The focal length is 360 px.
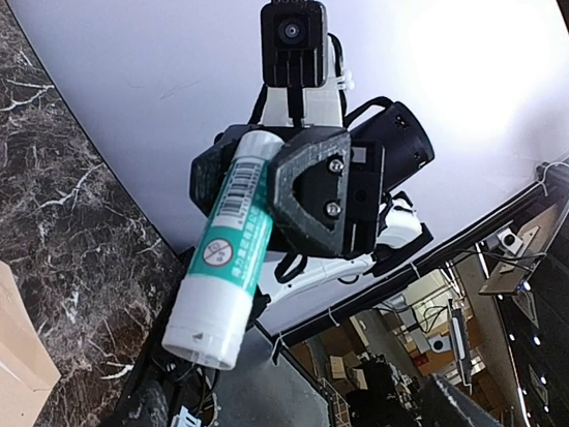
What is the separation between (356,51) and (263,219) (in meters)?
0.537

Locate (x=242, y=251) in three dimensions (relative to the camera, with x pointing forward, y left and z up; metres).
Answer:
(0.123, 0.015, -0.013)

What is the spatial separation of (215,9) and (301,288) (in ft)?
1.596

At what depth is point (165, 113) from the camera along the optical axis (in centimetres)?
60.6

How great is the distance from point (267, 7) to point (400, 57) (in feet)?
1.567

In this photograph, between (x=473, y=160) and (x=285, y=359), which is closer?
(x=473, y=160)

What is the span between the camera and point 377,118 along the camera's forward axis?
260 mm

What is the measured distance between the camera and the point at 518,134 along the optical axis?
0.610 meters

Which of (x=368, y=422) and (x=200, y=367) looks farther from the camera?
(x=368, y=422)

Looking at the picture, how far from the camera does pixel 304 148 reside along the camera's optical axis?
150 mm

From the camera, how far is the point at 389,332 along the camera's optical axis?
416.6 centimetres

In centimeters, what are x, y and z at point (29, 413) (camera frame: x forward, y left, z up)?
(22.3, 22.6, -17.7)

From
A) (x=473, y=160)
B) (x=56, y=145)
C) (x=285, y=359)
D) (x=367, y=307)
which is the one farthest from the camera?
(x=285, y=359)

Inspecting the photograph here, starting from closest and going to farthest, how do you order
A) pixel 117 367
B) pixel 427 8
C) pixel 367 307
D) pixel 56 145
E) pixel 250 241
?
pixel 250 241
pixel 117 367
pixel 56 145
pixel 427 8
pixel 367 307

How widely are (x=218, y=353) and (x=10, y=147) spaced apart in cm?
44.5

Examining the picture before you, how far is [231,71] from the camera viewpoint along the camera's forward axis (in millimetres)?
583

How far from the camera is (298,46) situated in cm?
18.2

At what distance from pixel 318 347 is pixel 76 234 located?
3334 millimetres

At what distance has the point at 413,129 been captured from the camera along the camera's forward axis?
0.248 metres

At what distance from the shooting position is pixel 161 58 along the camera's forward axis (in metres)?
0.572

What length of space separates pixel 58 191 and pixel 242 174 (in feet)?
1.337

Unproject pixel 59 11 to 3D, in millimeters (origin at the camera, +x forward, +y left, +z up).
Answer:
(529, 449, 400)

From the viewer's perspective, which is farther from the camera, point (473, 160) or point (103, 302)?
point (473, 160)
